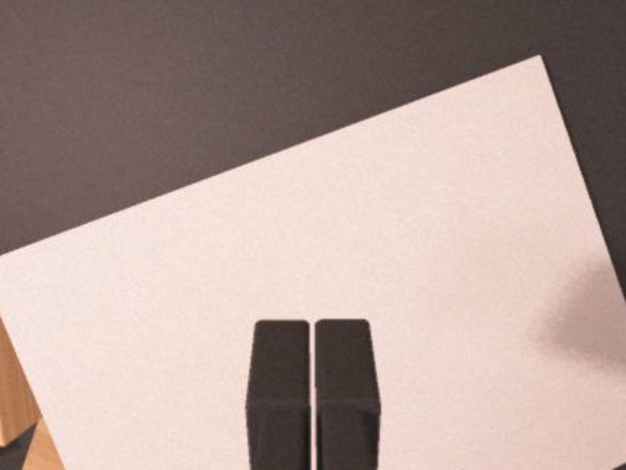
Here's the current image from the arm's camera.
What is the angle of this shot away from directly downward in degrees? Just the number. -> 14
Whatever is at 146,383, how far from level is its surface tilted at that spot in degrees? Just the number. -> 23
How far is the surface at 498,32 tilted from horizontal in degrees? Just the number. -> 0
